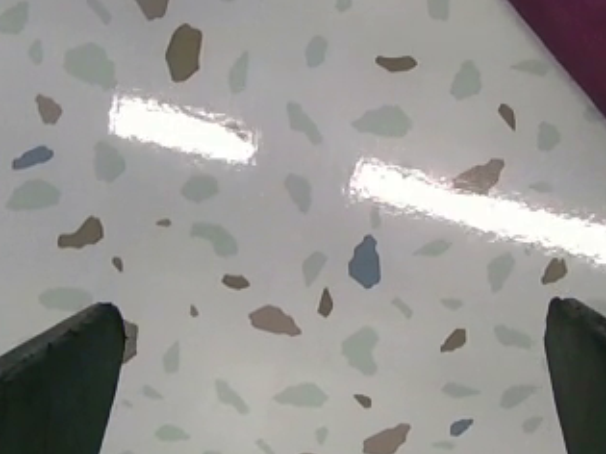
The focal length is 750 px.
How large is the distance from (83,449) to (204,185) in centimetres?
16.0

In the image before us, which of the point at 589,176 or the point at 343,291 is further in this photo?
the point at 343,291

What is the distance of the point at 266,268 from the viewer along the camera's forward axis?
0.29 meters

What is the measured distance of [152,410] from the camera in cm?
32.0

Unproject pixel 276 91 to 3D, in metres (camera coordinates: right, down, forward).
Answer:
(-0.009, -0.049, 0.269)

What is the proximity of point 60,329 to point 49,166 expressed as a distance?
169 millimetres

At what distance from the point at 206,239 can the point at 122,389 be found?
7.6 cm

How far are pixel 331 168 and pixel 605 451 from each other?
0.18 m

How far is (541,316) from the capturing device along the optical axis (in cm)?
29.3

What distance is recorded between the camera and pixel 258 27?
0.26 metres

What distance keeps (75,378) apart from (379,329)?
0.609 feet

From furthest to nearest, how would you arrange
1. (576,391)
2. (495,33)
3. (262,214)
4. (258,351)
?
(258,351)
(262,214)
(495,33)
(576,391)

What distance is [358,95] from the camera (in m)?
0.27

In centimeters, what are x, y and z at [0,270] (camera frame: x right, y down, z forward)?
(-11.6, 1.6, 30.2)

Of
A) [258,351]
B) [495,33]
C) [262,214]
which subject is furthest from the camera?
[258,351]

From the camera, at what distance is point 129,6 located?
26.2cm

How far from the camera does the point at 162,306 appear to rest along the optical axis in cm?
30.3

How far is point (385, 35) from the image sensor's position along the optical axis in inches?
10.21

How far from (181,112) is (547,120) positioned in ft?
0.44

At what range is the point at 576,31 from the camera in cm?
24.9

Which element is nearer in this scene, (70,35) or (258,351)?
(70,35)

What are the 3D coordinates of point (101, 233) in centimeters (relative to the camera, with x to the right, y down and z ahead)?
(-7.6, 0.2, 29.4)

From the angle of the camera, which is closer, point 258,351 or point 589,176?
point 589,176
